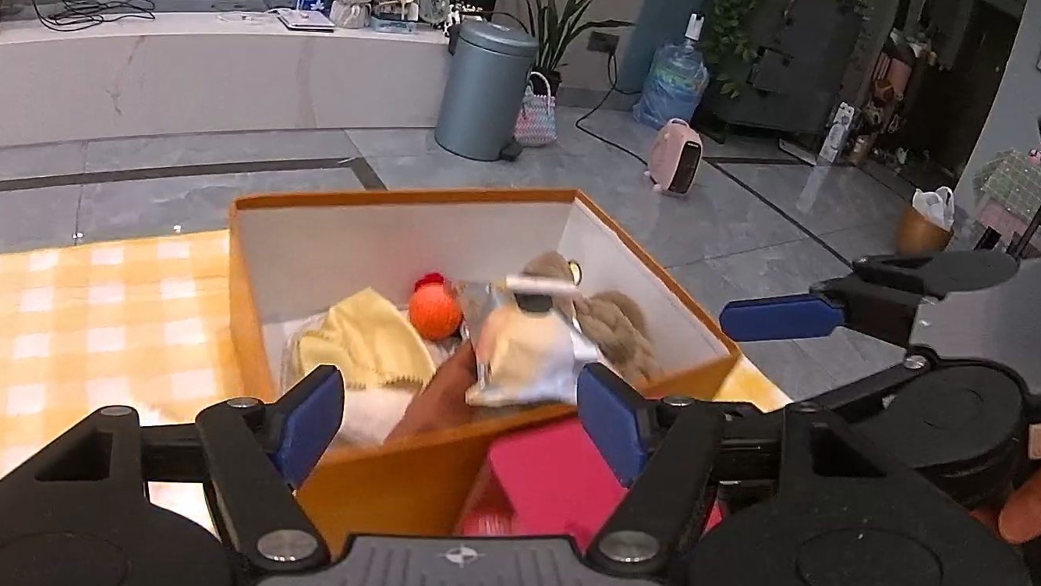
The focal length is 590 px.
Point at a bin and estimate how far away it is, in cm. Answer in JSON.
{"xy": [486, 91], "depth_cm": 168.0}
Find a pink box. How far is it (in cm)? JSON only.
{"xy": [552, 474], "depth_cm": 23.3}
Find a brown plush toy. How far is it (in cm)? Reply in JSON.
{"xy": [614, 333], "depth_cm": 36.9}
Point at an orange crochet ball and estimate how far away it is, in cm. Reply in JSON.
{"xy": [435, 314], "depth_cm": 42.9}
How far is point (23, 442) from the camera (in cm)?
27.1
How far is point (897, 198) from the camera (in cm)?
294.8
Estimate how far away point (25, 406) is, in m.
0.292
